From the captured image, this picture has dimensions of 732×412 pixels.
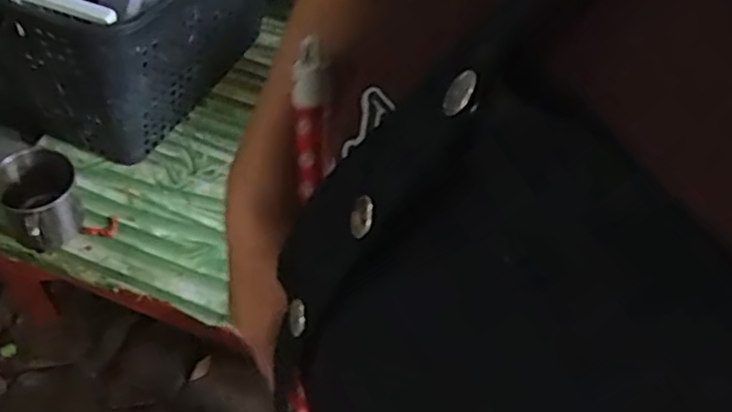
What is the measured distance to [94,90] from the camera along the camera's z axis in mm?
984

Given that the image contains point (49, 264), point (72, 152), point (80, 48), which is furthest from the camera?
point (72, 152)

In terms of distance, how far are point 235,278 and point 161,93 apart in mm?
716

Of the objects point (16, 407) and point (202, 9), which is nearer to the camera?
point (202, 9)

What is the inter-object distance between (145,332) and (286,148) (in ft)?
3.18

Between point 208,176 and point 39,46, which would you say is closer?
point 39,46

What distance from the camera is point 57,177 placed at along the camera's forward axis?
1.05 meters

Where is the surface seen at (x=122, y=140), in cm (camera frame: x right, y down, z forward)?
(-40.1, -10.7, 110.1)

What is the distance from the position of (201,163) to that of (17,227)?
31.8 cm

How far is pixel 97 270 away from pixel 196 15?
0.42 m

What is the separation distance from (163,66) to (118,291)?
35.4cm

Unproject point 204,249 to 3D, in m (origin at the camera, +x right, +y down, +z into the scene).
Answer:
(-0.255, 0.069, 1.080)

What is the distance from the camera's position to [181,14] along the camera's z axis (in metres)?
0.99

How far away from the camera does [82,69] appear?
934 mm

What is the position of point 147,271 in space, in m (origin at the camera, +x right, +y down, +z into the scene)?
(-0.336, 0.101, 1.045)

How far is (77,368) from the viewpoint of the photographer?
4.084 ft

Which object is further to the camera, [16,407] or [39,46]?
[16,407]

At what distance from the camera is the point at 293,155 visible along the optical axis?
0.42 meters

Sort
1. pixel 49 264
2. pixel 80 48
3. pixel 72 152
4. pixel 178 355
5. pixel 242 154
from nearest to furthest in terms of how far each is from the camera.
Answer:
pixel 242 154 < pixel 80 48 < pixel 49 264 < pixel 72 152 < pixel 178 355

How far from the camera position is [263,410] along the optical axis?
4.281 ft

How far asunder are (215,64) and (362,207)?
3.471 ft

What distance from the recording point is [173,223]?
110.5 cm

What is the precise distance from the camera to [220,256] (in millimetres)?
1089
